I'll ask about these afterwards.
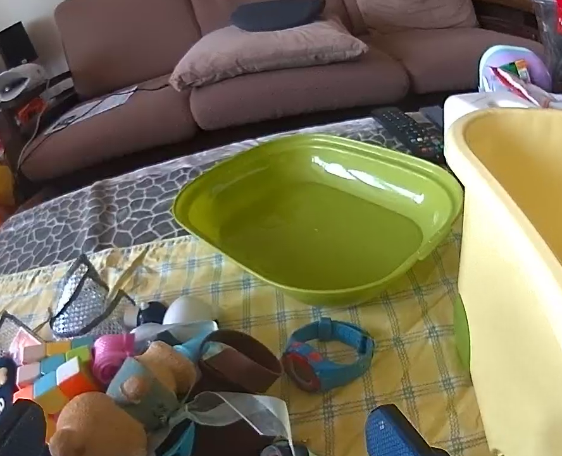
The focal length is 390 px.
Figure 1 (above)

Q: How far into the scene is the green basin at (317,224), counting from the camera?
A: 40.5 cm
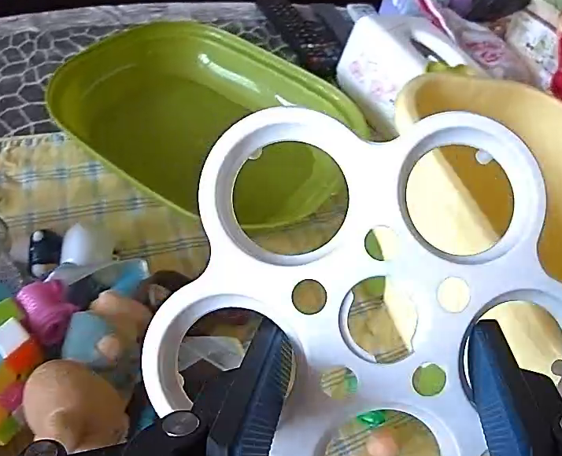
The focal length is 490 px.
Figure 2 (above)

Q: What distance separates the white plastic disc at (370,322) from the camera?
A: 35.6 cm
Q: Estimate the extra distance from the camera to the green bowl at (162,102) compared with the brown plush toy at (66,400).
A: 27.0 cm
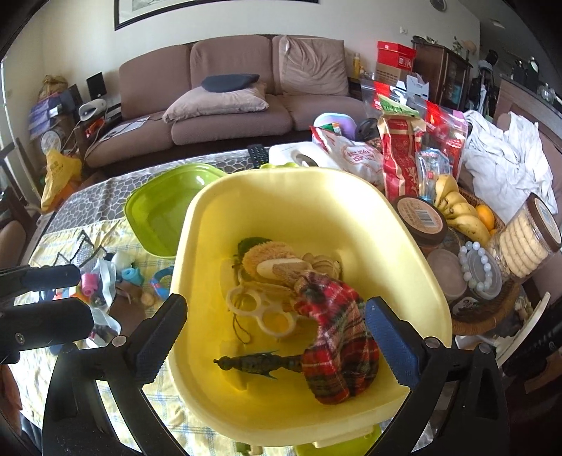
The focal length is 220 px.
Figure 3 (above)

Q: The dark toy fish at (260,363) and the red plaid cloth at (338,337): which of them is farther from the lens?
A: The dark toy fish
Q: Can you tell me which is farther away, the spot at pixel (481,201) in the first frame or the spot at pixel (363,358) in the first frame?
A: The spot at pixel (363,358) in the first frame
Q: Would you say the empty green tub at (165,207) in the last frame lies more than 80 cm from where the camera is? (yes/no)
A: No
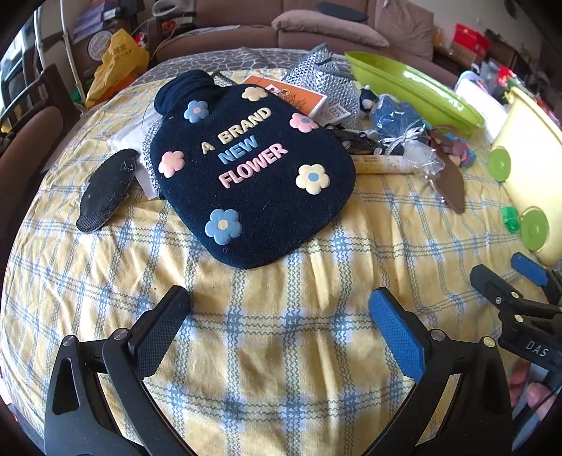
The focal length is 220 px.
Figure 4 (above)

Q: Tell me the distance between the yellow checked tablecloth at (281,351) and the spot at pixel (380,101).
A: 23.2 cm
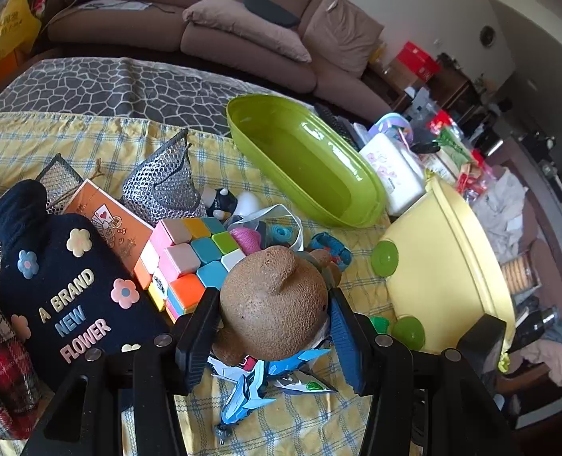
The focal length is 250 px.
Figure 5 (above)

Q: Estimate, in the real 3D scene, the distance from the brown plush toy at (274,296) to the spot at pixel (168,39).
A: 100.3 cm
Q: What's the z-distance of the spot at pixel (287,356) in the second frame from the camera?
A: 11.0 cm
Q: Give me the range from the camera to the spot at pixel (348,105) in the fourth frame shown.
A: 18.7 cm
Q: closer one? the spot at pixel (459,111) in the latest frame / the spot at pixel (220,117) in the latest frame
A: The spot at pixel (220,117) in the latest frame
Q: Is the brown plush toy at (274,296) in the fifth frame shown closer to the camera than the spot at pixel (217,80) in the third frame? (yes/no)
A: Yes
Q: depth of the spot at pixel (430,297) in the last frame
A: 25.5 cm
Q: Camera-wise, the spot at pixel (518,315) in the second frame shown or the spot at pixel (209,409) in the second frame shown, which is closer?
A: The spot at pixel (209,409) in the second frame shown
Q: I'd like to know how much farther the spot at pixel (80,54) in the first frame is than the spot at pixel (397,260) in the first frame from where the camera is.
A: 107.9 cm
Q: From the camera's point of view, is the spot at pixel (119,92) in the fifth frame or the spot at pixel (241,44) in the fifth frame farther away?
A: The spot at pixel (241,44) in the fifth frame
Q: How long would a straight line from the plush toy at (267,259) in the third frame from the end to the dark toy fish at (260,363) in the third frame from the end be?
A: 11.4 cm
